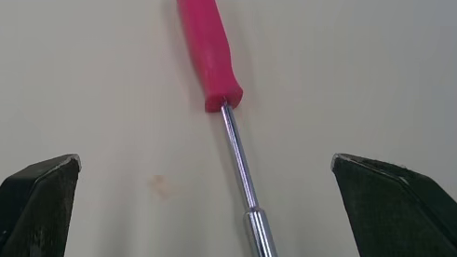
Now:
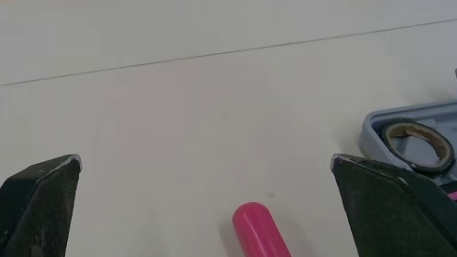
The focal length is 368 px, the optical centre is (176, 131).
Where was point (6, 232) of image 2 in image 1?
on the gripper
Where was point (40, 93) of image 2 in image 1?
out of view
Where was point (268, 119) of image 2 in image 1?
out of view
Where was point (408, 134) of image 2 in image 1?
out of view
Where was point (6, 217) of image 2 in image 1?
on the gripper
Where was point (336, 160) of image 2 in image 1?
on the gripper
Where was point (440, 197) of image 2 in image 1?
on the gripper
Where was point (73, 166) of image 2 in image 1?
on the gripper
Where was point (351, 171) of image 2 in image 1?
on the gripper
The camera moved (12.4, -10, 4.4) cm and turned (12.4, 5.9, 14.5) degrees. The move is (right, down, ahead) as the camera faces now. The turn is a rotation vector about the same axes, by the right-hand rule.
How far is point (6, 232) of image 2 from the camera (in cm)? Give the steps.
In image 1: it moves with the camera, so can't triangulate
Estimated depth: about 6.1 cm
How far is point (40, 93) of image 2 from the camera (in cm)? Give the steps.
In image 1: out of view, so can't triangulate
Estimated depth: about 29.6 cm
